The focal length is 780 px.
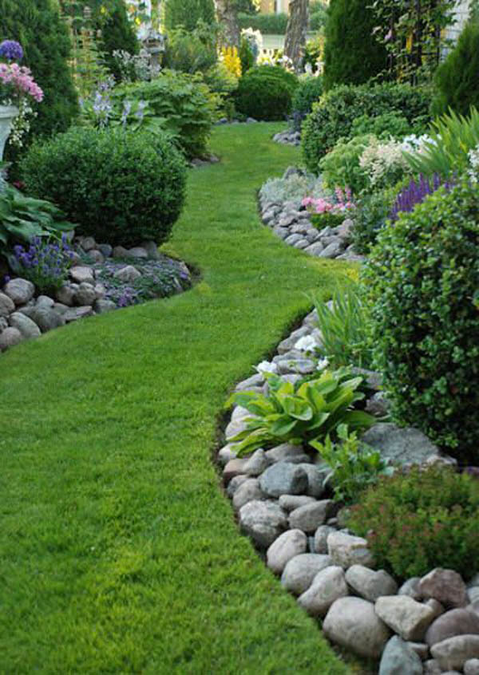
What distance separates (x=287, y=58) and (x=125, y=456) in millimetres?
18402

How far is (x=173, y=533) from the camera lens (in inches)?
117

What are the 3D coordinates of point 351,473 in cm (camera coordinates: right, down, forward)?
(43, 52, 300)

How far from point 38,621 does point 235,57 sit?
16.8 m

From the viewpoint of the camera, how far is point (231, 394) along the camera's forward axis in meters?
4.06

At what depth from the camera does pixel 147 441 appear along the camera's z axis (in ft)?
12.1

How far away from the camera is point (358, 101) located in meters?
8.96

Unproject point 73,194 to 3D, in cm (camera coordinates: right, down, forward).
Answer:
(-137, -118, 645)

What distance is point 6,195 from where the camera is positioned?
20.0ft

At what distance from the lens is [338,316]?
13.1ft

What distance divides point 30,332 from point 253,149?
26.6 feet

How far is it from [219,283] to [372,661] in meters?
4.01

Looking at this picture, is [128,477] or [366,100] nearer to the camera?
[128,477]

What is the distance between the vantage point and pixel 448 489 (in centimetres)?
265

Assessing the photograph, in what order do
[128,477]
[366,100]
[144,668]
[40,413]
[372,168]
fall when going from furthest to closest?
[366,100]
[372,168]
[40,413]
[128,477]
[144,668]

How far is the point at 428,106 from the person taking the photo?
29.3 ft

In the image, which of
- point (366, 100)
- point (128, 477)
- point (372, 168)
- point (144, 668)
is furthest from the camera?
point (366, 100)

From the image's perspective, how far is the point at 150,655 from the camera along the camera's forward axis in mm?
2355

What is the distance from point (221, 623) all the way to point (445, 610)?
0.69 metres

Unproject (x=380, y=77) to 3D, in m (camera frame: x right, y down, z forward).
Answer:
(1.85, -3.42, 10.30)

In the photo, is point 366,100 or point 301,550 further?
point 366,100

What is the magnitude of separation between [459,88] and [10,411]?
5332 mm
